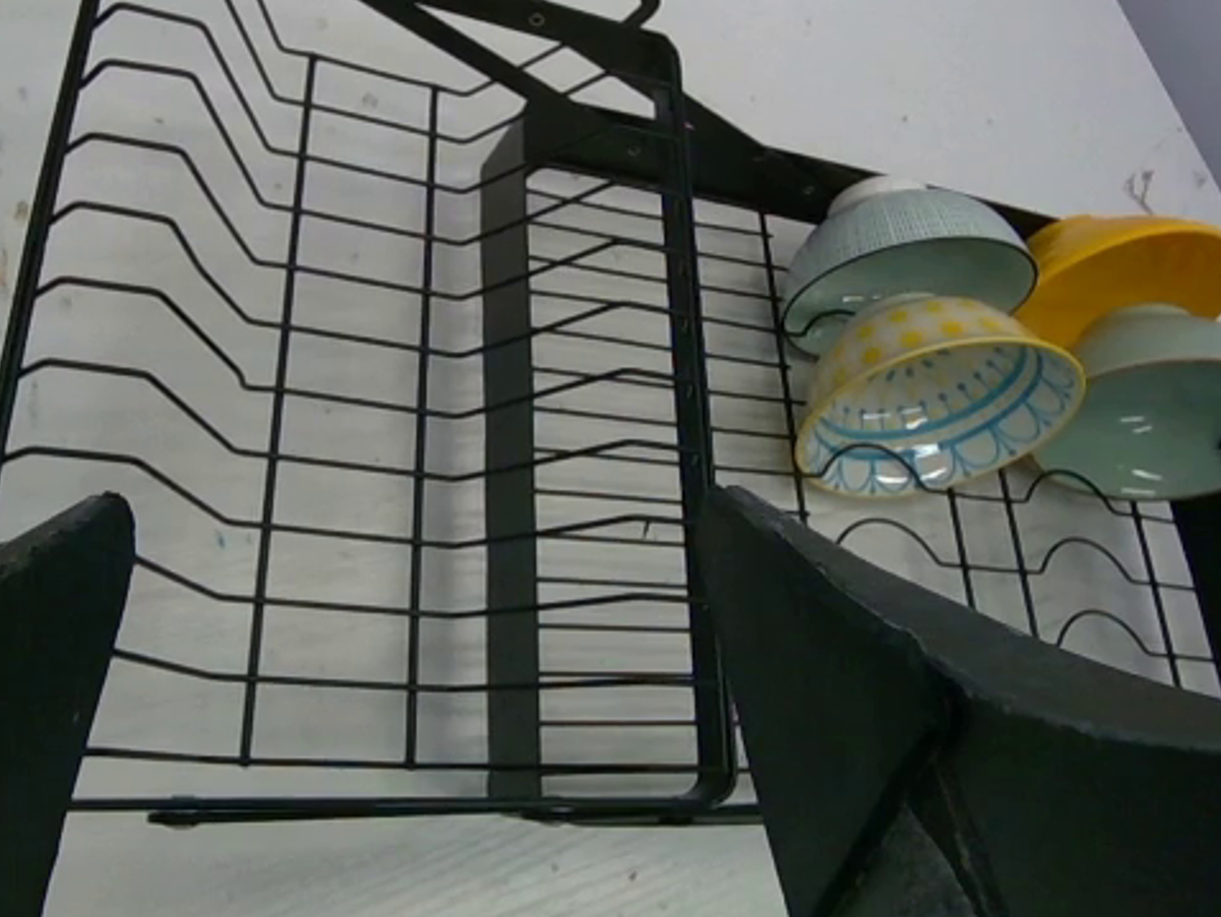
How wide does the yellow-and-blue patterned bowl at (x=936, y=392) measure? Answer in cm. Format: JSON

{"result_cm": 11.7}

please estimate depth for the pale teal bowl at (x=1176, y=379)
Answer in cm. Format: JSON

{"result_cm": 45.4}

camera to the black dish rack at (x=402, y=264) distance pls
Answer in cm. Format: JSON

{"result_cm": 44.3}

